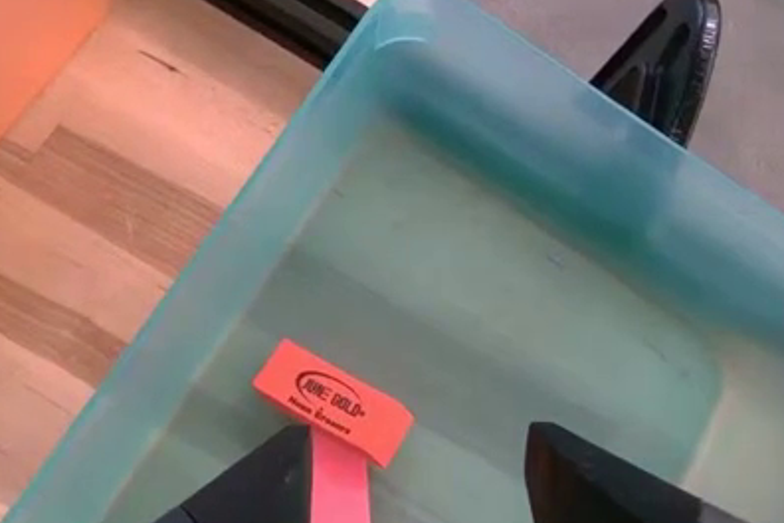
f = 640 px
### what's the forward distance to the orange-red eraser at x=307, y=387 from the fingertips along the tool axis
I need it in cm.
9.3

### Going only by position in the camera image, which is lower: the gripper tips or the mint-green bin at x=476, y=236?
The gripper tips.

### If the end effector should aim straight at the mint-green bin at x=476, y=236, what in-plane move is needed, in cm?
3.0 to the right; 0.8 up

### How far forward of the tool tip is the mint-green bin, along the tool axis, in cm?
14.0

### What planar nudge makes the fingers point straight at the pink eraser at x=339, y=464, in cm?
1.9 to the left; 5.5 down

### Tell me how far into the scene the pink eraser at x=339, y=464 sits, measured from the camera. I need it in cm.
20.8

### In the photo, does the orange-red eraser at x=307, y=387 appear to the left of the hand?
Yes.

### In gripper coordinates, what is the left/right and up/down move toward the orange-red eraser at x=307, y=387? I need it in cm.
2.9 to the left; 3.1 down

